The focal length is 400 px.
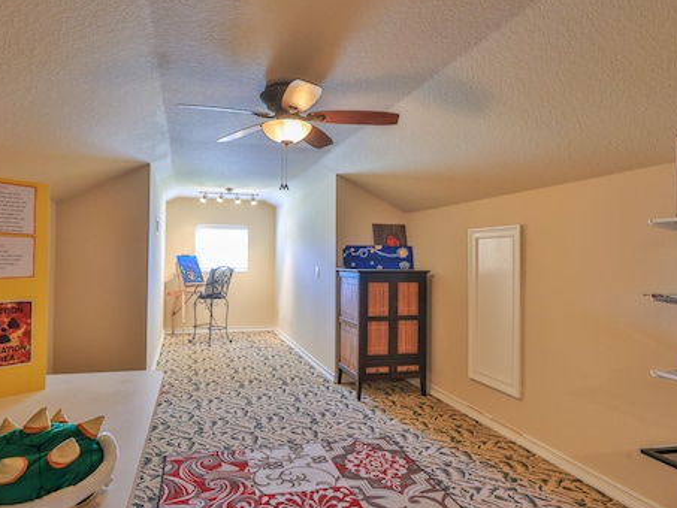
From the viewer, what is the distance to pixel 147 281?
3.58m

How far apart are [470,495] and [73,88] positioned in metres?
3.06

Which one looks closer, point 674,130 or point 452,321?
point 674,130

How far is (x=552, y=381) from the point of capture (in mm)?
2888

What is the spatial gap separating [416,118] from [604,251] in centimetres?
140

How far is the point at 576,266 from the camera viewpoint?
9.04 feet

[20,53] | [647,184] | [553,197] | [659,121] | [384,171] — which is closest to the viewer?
[20,53]

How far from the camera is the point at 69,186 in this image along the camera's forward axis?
3160mm

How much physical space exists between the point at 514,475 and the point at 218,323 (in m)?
5.47

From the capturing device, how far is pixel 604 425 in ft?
8.38

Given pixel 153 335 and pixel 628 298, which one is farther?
pixel 153 335

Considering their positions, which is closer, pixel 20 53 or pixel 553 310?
pixel 20 53

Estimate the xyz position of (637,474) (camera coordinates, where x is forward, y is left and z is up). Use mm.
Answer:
(2380, -1583, -1187)

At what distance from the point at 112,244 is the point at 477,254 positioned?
3292mm

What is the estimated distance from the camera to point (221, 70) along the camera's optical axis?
7.07 feet

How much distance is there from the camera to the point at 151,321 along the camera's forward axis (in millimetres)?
3997

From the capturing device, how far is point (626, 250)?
97.3 inches

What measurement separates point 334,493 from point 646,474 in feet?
5.42

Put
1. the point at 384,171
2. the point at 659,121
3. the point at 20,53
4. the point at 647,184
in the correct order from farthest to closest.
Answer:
the point at 384,171, the point at 647,184, the point at 659,121, the point at 20,53

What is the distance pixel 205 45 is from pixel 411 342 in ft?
10.5

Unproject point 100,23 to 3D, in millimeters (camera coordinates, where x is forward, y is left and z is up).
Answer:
(1466, 947, 919)

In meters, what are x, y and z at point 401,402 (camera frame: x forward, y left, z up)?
(3.89, -0.56, -1.41)
